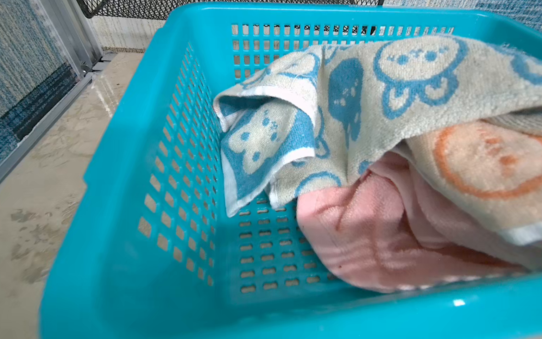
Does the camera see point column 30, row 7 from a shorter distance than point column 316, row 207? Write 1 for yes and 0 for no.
0
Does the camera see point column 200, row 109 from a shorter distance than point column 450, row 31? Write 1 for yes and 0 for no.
1
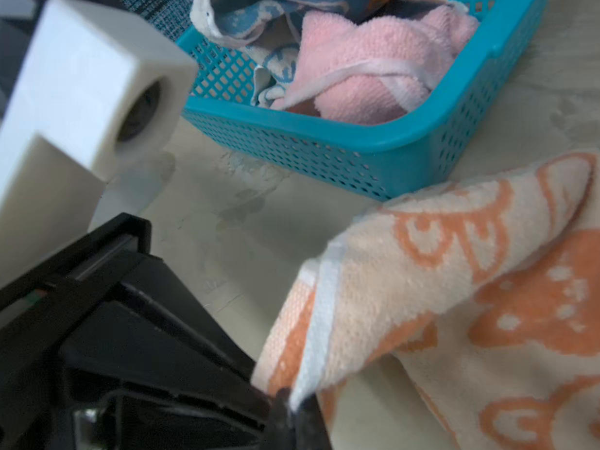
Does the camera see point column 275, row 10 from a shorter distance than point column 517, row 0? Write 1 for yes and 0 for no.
0
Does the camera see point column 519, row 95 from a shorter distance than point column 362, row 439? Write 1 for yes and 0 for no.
0
